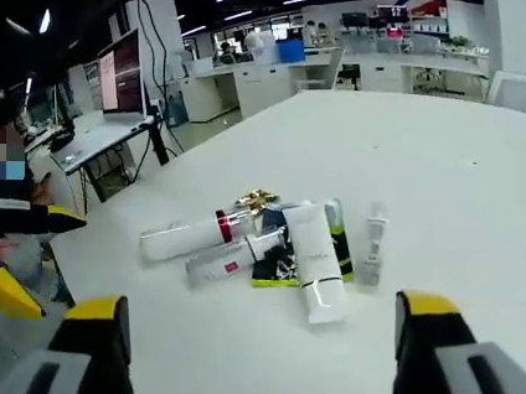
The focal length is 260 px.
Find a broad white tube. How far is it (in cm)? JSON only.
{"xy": [315, 264], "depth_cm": 25.7}
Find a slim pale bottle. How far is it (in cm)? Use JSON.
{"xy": [371, 247], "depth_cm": 26.2}
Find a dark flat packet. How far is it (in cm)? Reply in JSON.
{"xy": [269, 273], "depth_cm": 29.3}
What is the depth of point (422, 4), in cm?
381.4
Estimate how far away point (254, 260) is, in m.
0.304
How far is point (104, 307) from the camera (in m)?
0.078
